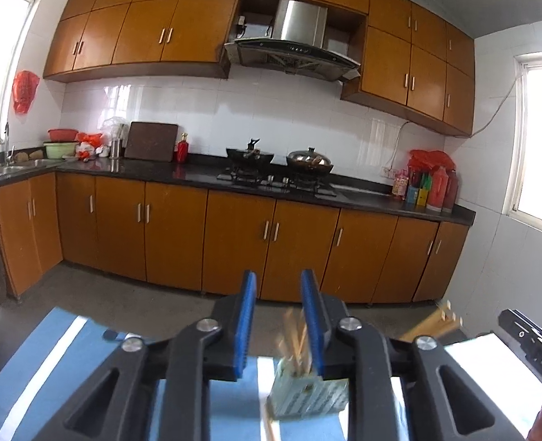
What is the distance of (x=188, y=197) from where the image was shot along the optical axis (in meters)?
1.33

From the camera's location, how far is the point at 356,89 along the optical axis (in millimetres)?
1454

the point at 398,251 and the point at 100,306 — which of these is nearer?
the point at 100,306

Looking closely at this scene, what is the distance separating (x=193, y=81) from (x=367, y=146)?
57.98 inches

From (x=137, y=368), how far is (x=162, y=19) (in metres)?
1.89

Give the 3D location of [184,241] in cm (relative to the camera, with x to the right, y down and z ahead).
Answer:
(-51.0, 12.4, 141.2)

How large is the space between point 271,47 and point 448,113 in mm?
1401

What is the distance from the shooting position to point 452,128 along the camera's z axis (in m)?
1.52

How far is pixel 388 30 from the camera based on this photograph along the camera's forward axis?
125.4cm

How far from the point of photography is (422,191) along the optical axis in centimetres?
176.2

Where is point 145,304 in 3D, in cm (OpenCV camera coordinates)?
(-77.2, 51.7, 134.2)

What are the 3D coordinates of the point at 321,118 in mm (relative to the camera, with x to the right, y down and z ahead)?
(380, -777, 1789)

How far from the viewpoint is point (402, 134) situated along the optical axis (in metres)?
1.85

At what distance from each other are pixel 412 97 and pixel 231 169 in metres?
1.41

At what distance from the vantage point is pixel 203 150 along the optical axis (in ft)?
5.93

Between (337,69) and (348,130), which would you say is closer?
(337,69)

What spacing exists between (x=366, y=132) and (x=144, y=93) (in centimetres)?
181.5

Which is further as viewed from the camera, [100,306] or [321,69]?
[321,69]

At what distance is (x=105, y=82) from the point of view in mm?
1574

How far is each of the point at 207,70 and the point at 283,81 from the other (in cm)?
57.7

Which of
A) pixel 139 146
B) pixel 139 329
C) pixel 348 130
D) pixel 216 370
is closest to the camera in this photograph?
pixel 216 370

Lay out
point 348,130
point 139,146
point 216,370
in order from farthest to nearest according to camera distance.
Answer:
point 348,130 > point 139,146 > point 216,370

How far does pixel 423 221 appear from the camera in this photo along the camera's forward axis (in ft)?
4.81
